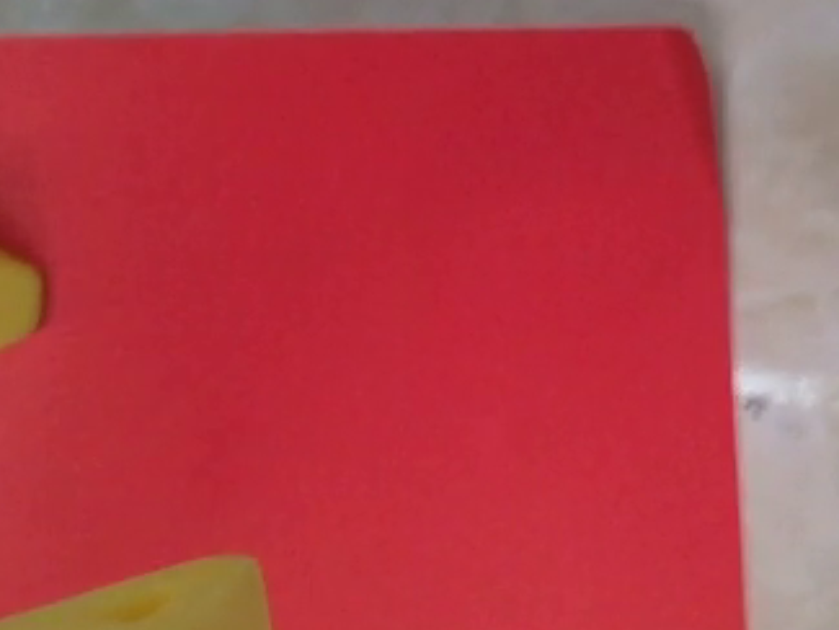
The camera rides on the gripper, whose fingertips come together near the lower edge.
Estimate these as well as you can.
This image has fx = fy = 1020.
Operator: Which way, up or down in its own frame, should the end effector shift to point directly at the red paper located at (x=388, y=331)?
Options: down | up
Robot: down
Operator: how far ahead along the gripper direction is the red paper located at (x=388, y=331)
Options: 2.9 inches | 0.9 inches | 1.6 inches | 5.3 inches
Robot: 5.3 inches
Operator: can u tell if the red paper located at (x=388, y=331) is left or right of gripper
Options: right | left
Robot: left
